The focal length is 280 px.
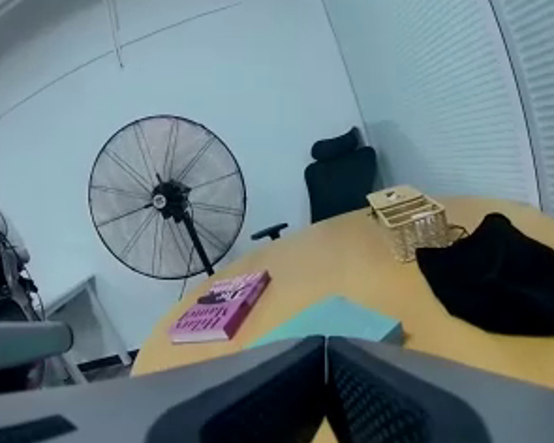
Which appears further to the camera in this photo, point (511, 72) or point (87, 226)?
point (87, 226)

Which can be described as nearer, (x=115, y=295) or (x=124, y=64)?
(x=124, y=64)

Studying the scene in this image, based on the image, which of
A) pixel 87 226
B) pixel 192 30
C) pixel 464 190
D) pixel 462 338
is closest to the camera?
pixel 462 338

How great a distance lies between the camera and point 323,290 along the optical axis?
0.578 metres

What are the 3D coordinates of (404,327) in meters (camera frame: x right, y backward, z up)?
(0.178, -0.373, -0.157)

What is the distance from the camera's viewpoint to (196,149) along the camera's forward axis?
49.37 inches

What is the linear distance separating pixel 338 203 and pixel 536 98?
1.190 m

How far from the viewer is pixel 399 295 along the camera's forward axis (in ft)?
1.476

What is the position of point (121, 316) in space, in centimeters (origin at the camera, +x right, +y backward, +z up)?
(-115.3, -200.9, -70.0)

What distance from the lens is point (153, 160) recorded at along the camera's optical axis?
49.97 inches

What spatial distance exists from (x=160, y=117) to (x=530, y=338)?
4.582ft

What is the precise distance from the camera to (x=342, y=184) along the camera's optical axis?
5.094 feet

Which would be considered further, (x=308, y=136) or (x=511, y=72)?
(x=308, y=136)

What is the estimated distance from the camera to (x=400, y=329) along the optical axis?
1.125 ft

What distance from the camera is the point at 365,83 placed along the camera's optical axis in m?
1.258

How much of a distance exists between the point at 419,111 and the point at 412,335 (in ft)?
2.725

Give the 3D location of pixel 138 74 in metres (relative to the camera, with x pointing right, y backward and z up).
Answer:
(-0.942, -1.680, 0.931)

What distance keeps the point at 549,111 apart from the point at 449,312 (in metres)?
0.466

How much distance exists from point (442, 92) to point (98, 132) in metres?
2.012

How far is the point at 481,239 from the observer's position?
0.440 m

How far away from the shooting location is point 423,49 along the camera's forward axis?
2.321 ft

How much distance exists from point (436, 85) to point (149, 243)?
1368mm

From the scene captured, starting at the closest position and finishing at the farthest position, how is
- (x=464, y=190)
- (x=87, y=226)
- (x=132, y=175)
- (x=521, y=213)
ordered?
(x=521, y=213) < (x=464, y=190) < (x=132, y=175) < (x=87, y=226)
